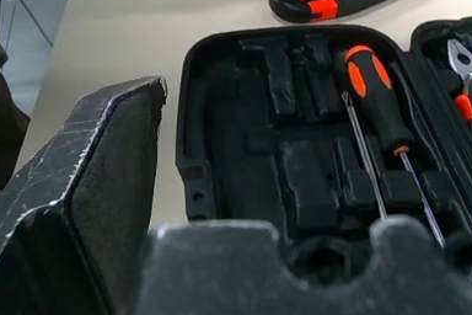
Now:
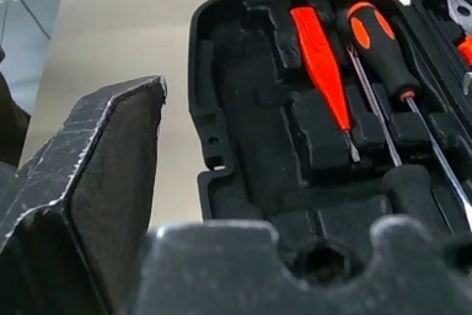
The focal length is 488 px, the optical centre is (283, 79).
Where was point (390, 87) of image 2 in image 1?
[384, 141]
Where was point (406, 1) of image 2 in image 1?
[405, 47]
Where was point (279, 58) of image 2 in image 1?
[272, 103]
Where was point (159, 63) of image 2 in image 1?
hidden
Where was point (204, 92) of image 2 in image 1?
[193, 139]
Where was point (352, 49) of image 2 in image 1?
[347, 97]
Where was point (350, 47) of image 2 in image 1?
[346, 95]
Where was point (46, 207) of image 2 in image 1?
on the gripper
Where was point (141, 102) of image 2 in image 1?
on the gripper
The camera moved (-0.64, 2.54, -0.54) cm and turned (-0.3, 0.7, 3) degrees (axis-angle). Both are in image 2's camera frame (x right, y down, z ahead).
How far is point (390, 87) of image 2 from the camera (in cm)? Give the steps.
Match in image 1: (384, 141)
Lens distortion: small
With the camera's turn undone = (384, 141) rotated by (0.3, -0.7, -3) degrees = (381, 133)
Parallax in y = 133 - 87 = 46 px
Pixels from centre = 133 - 79 = 54 px
Depth = (focal length * move down - pixels from centre * move ahead) / parallax = (488 * 2.54 - 54 * (-0.54)) / 46 = (1239.52 - (-29.16)) / 46 = 1268.68 / 46 = 27.6 cm
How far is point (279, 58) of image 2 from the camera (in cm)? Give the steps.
Match in image 1: (272, 103)
Lens distortion: small
With the camera's turn undone = (272, 103) rotated by (0.3, -0.7, -3) degrees = (267, 101)
Parallax in y = 101 - 58 = 43 px
Pixels from centre = 101 - 79 = 22 px
Depth = (focal length * move down - pixels from centre * move ahead) / parallax = (488 * 2.54 - 22 * (-0.54)) / 43 = (1239.52 - (-11.88)) / 43 = 1251.4 / 43 = 29.1 cm
